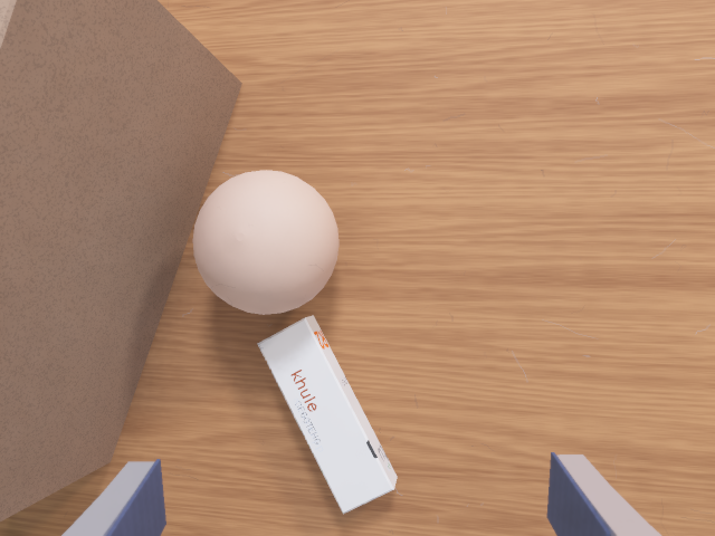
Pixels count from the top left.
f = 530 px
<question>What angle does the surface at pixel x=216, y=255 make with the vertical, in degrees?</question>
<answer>66</answer>
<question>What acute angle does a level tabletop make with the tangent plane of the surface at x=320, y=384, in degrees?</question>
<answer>0</answer>
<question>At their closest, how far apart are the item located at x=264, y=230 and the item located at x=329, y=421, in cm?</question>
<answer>0.7</answer>
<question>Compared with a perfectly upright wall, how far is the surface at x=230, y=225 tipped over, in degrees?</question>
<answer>79</answer>
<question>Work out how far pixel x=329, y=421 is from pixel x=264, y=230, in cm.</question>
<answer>8.6</answer>
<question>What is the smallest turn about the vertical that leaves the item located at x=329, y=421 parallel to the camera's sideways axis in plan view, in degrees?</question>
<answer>62</answer>
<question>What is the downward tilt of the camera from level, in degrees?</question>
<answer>81</answer>
